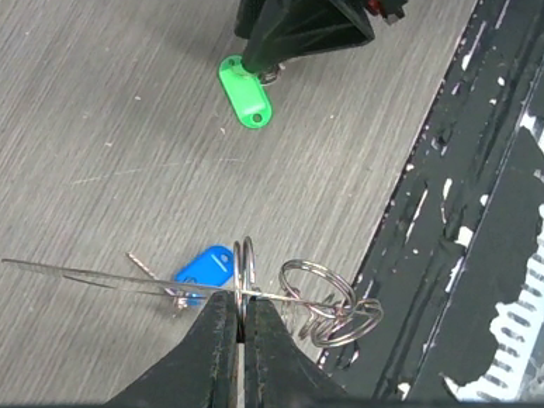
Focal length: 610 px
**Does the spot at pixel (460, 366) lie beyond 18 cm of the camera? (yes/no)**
Yes

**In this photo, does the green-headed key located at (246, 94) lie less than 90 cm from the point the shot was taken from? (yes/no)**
Yes

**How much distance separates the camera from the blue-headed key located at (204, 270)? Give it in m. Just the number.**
0.36

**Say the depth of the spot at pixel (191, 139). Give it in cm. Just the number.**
38

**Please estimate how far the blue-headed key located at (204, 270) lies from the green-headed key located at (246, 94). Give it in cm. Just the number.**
11

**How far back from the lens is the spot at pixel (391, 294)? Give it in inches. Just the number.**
15

